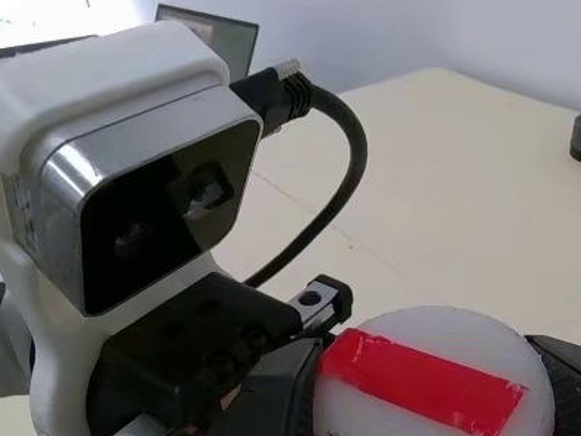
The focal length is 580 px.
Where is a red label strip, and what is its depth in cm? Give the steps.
Location: (461, 397)
Endpoints: (327, 349), (509, 415)
Size in pixels = sqrt((509 - 327)^2 + (415 - 349)^2) = 194 px
Real size: about 3.0 cm
Depth = focal length * real size / size in pixels = 580 * 3.0 / 194 = 9.0 cm
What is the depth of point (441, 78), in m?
0.813
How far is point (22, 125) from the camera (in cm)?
9.3
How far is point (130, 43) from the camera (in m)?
0.107
